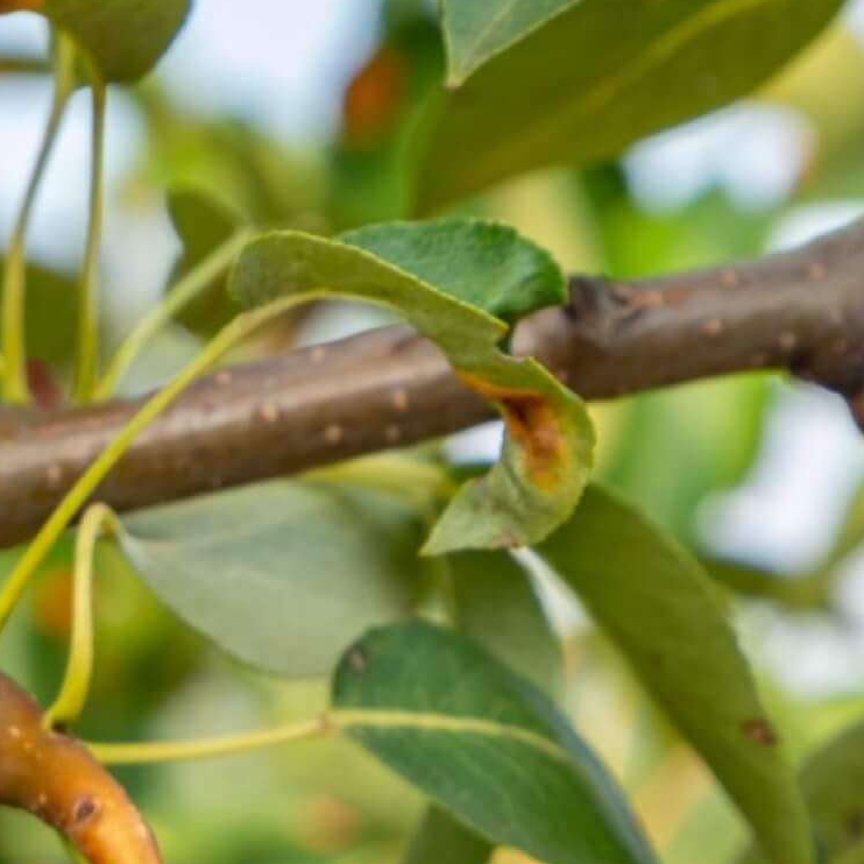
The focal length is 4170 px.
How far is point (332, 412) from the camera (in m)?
0.494
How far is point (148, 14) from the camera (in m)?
0.484
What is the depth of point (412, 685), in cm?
47.8
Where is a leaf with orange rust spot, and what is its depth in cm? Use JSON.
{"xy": [473, 335], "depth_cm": 39.9}
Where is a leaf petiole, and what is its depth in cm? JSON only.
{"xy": [106, 469], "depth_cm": 43.7}
